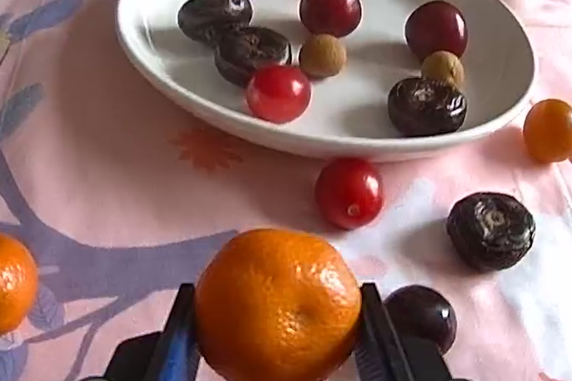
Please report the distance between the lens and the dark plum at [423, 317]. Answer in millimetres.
175 millimetres, roughly.
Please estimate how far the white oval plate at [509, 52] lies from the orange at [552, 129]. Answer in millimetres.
approx 67 millimetres
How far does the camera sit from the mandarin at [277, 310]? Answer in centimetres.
The camera is 10 centimetres from the mandarin at [277, 310].
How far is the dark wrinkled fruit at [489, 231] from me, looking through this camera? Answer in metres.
Somewhere near 0.21 metres.
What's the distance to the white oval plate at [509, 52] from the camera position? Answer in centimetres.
Its depth is about 30 centimetres.
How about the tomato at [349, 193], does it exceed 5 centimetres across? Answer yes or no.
no
